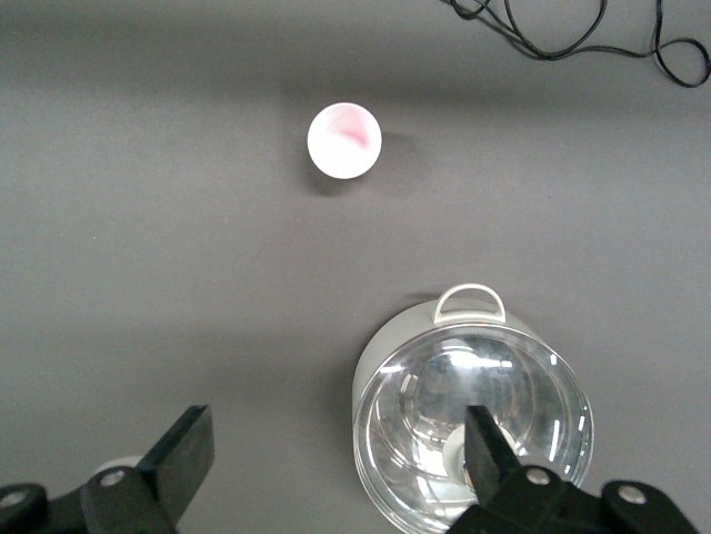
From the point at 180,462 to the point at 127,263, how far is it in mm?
486

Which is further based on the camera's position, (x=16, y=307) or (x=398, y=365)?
(x=16, y=307)

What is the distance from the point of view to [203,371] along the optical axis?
556 mm

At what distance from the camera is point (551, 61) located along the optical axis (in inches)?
20.15

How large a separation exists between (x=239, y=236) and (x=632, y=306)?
50.5 centimetres

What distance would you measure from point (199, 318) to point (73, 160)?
0.818 ft

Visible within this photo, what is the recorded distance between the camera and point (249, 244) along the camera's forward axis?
538 millimetres

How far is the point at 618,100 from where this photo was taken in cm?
51.5

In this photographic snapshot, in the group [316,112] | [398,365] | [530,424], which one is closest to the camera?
[398,365]

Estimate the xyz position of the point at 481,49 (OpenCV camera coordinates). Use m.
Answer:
(0.147, -0.262, 0.511)

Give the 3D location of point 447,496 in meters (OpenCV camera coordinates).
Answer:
(0.104, 0.267, 0.500)

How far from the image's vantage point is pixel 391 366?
43.0cm

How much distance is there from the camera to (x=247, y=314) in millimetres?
548

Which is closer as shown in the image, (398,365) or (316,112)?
(398,365)

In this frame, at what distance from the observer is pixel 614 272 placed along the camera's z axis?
1.762 ft

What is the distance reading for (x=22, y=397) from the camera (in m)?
0.561

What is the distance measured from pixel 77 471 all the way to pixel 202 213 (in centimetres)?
38.9

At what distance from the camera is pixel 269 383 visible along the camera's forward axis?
0.557 metres

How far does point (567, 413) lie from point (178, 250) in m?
0.488

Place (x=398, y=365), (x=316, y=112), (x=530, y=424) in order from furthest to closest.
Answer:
(x=316, y=112) → (x=530, y=424) → (x=398, y=365)

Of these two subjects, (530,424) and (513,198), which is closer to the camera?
(530,424)

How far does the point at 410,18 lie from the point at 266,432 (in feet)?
1.799

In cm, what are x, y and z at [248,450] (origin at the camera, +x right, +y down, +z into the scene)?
(-14.6, 24.0, 56.7)
